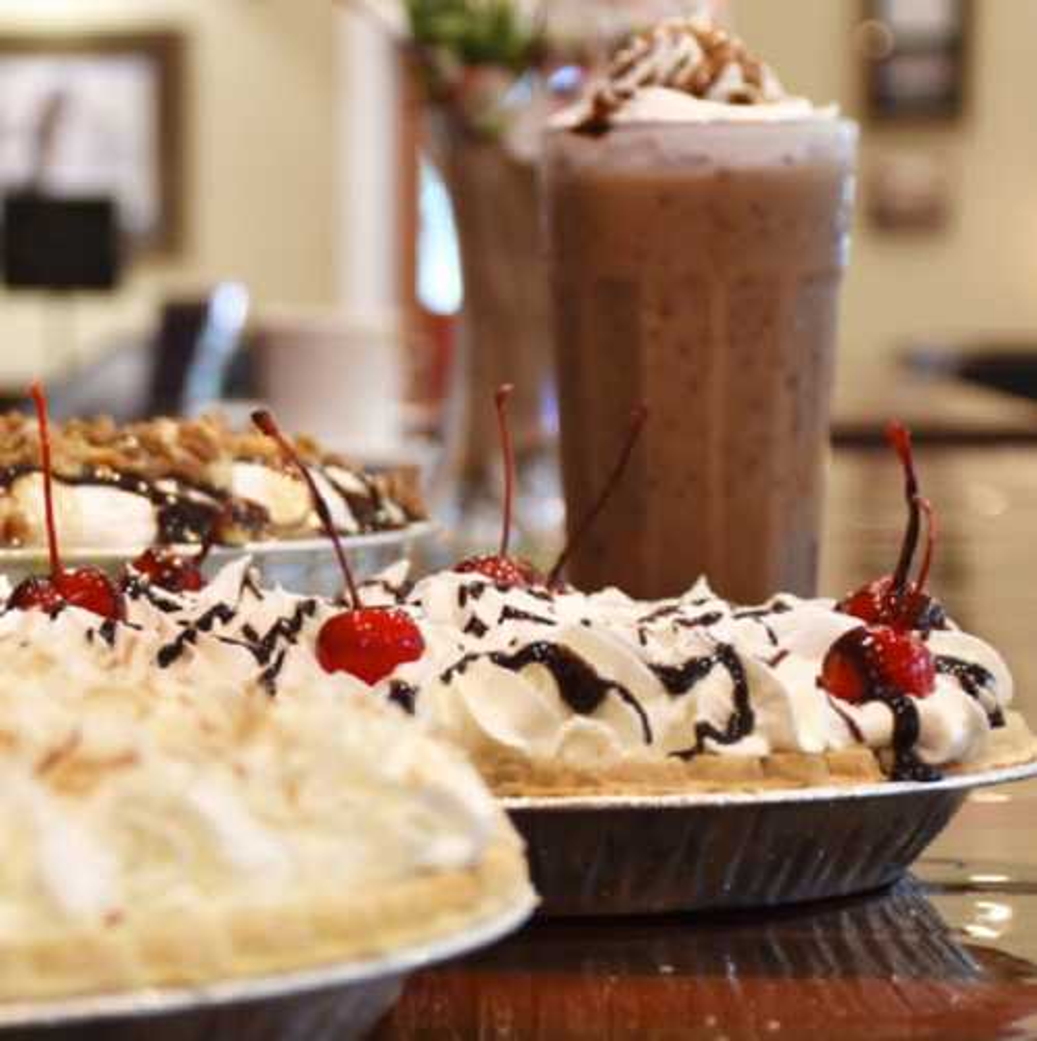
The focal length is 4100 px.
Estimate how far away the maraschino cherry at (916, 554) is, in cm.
86.3
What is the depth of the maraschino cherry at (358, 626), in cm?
80.8
